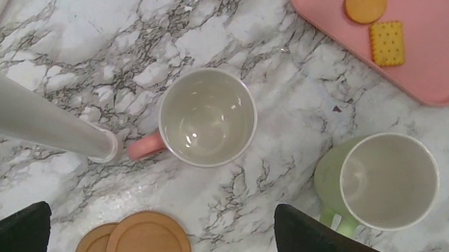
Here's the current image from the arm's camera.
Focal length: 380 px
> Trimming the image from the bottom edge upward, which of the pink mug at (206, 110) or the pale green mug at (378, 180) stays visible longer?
The pink mug.
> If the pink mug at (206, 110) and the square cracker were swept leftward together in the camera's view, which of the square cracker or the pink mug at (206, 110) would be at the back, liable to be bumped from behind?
The square cracker.
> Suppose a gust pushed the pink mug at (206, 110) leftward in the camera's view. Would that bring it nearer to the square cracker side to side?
No.
